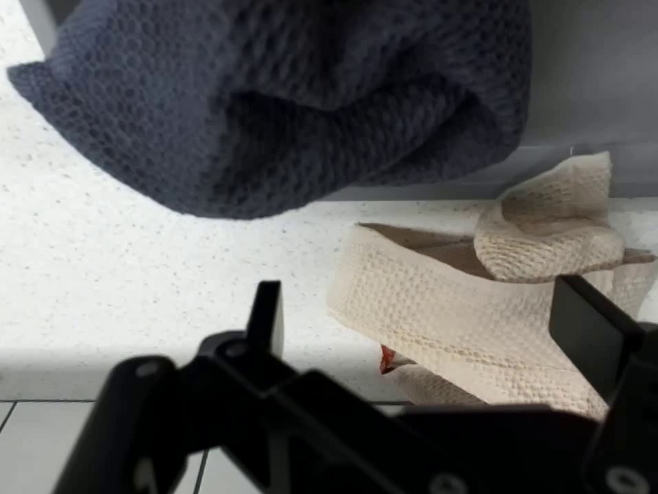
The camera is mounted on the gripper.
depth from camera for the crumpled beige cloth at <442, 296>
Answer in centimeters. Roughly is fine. 27
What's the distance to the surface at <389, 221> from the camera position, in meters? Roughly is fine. 0.29
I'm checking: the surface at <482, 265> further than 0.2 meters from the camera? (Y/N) Y
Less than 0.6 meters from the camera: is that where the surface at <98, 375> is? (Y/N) Y
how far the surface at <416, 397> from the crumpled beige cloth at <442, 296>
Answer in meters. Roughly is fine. 0.17
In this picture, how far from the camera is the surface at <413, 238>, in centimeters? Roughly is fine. 30
